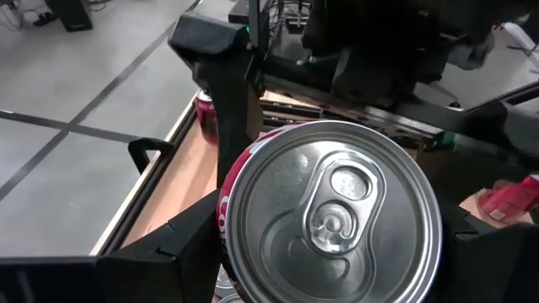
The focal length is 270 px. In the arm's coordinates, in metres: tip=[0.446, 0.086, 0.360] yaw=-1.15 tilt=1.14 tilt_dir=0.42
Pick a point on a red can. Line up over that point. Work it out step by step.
Red can: at (332, 214)
Going straight down, the gripper lands at: (296, 201)
Error right in the picture ≈ 0.006 m
Error up in the picture ≈ -0.023 m
Picture right, in the arm's axes = (cos(yaw), sin(yaw)) = (cos(-1.15), sin(-1.15)) = (0.408, -0.913)
Picture up, in the arm's axes = (-sin(yaw), cos(yaw)) = (0.913, 0.408)
Move = error right · picture right + error up · picture up = 0.006 · (0.408, -0.913) + (-0.023) · (0.913, 0.408) = (-0.019, -0.015) m
Goal = tip + move = (0.446, 0.086) + (-0.019, -0.015) = (0.427, 0.071) m
Length of the move = √((-0.019)² + (-0.015)²) = 0.024 m
Lined up before the move (within 0.02 m)? 0.024 ≥ 0.02, so no
